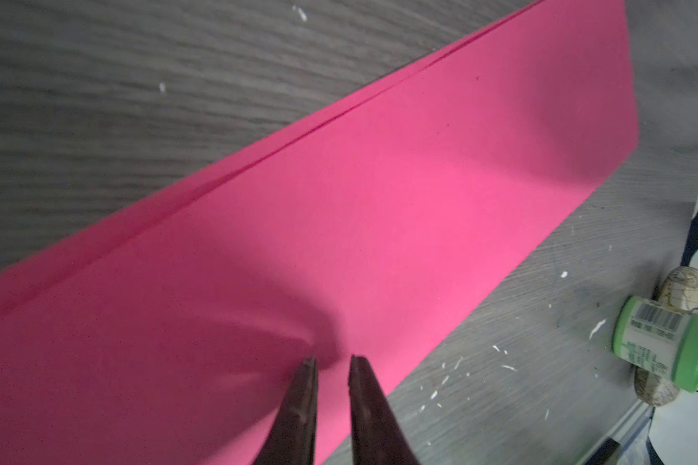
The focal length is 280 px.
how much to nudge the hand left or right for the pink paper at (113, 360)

4.9 centimetres left

